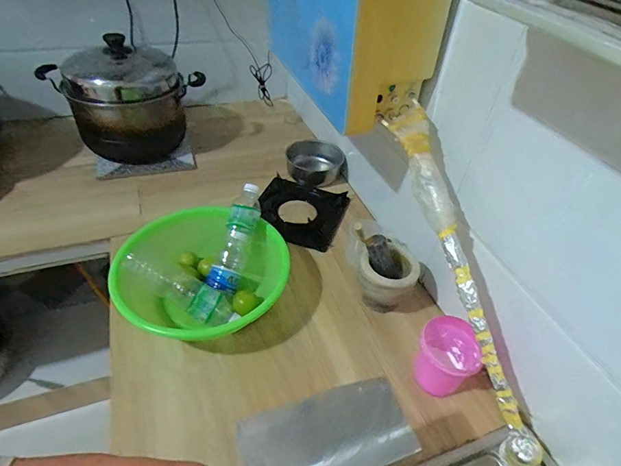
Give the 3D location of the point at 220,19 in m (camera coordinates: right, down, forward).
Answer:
(-0.265, -0.629, 1.142)

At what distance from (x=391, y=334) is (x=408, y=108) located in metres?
0.392

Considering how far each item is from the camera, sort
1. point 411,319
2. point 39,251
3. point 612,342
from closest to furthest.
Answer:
point 612,342 → point 411,319 → point 39,251

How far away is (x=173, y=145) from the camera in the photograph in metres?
1.192

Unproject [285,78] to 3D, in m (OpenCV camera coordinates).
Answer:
(-0.075, -0.464, 1.164)

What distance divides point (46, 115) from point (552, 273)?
1.265m

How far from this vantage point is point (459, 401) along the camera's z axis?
2.016ft

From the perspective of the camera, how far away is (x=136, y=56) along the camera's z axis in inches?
37.17

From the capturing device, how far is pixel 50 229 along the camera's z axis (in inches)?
33.34

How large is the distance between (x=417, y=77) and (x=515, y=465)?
585 mm

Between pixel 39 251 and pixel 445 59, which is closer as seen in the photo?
pixel 445 59

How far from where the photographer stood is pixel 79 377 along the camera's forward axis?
116.0cm

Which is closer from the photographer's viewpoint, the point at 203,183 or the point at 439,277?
the point at 439,277

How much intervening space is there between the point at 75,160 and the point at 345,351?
829 millimetres

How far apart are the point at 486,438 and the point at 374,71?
574mm

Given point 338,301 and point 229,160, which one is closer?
point 338,301

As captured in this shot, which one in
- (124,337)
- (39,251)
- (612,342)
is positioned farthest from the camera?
(39,251)

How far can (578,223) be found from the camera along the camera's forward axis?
0.563 metres

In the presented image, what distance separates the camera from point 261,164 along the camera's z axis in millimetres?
1076

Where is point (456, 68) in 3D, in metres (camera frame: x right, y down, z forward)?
(0.222, -0.252, 0.592)

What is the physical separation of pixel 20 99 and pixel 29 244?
476 mm

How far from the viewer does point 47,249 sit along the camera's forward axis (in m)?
0.799

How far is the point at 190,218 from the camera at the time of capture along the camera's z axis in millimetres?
761
